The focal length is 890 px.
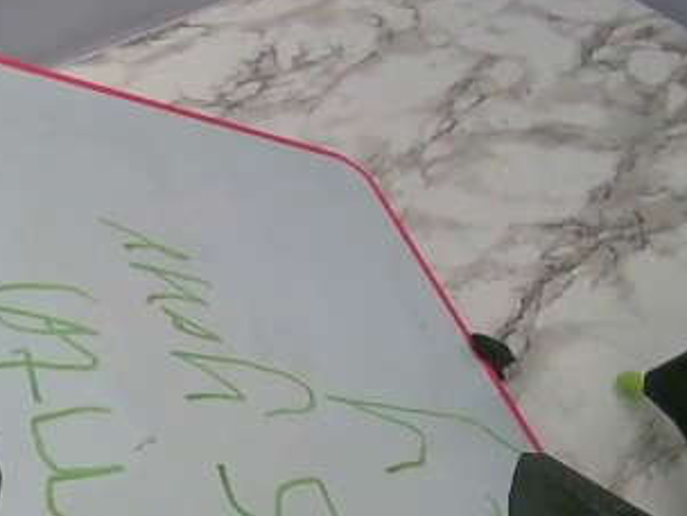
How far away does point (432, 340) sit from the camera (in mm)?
475

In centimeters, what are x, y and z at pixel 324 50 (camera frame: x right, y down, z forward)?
(-1.7, -16.5, 73.9)

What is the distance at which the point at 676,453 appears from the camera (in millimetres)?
494

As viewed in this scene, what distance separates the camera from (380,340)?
0.446 metres

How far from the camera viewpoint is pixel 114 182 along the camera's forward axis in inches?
16.42

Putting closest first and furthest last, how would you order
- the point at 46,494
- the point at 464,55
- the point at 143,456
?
the point at 46,494, the point at 143,456, the point at 464,55

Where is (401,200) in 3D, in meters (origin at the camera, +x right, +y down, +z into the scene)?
(0.039, -0.038, 0.622)

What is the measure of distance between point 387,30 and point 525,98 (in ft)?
0.437

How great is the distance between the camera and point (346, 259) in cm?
48.9

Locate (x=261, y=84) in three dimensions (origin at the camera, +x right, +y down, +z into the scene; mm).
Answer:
(-65, -132, 700)

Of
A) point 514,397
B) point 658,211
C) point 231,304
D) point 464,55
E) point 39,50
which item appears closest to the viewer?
point 231,304

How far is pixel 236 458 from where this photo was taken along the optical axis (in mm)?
325

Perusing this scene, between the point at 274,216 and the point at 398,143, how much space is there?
0.209 meters

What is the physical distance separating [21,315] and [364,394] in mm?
160

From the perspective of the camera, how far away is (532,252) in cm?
59.7

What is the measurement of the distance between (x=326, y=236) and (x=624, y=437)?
0.201 m

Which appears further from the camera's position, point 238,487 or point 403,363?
point 403,363

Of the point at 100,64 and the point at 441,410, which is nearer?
the point at 441,410

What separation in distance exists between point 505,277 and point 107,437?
13.38 inches

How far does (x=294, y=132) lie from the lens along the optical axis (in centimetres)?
66.2

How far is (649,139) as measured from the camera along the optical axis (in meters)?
0.694

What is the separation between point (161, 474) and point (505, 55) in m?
0.551
